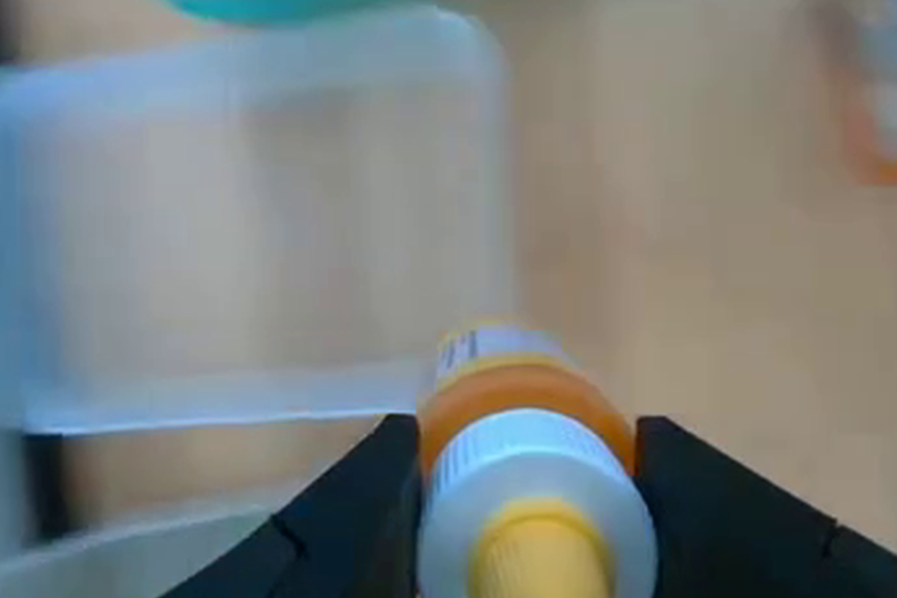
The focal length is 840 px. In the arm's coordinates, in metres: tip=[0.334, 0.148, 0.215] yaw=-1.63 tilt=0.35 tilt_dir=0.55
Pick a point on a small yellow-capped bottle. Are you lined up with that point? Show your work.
Small yellow-capped bottle: at (521, 510)
Where the gripper would land: (522, 454)
Error right in the picture ≈ 0.002 m
Error up in the picture ≈ -0.002 m
Picture right, in the arm's axes = (cos(yaw), sin(yaw)) = (cos(-1.63), sin(-1.63)) = (-0.059, -0.998)
Picture up, in the arm's axes = (-sin(yaw), cos(yaw)) = (0.998, -0.059)
Move = error right × picture right + error up × picture up = 0.002 × (-0.059, -0.998) + (-0.002) × (0.998, -0.059) = (-0.002, -0.002) m
Goal = tip + move = (0.334, 0.148) + (-0.002, -0.002) = (0.332, 0.146) m
Length of the move = √((-0.002)² + (-0.002)²) = 0.003 m
Lined up (within 0.02 m)? 0.003 < 0.02, so yes
